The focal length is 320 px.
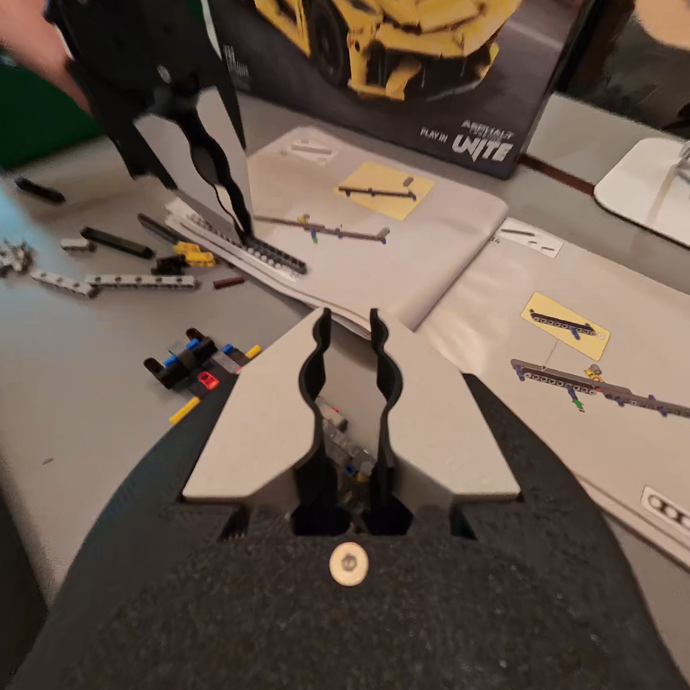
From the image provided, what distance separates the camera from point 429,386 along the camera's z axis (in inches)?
3.52

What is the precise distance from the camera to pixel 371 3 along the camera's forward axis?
0.28 meters

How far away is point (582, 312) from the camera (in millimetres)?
235

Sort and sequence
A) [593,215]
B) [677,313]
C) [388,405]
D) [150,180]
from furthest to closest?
1. [150,180]
2. [593,215]
3. [677,313]
4. [388,405]

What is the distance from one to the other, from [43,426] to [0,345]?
3.27 inches

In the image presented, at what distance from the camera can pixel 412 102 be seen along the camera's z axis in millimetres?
319

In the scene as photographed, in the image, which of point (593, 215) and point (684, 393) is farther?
point (593, 215)

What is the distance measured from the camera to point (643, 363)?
0.21 meters

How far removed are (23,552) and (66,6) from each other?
0.28m

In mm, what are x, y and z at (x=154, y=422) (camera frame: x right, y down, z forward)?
(-120, 49, 207)

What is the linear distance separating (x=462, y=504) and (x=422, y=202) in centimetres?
29.1

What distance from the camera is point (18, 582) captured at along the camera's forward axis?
0.522ft

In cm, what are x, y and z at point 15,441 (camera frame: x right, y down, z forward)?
(-20.1, 5.9, 20.3)

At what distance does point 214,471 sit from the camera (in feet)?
0.23

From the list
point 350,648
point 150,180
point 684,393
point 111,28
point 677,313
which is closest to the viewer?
point 350,648

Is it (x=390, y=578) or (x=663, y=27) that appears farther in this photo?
(x=663, y=27)

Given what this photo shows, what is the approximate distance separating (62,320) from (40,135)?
0.803 feet

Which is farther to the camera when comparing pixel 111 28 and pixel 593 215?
pixel 593 215

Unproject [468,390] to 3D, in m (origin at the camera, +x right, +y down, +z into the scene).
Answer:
(0.035, 0.013, 0.087)

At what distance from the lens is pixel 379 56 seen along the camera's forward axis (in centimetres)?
30.6

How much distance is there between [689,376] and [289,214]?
0.33 meters

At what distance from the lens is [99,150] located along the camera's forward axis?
14.39 inches

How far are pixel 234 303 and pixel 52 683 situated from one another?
9.02 inches
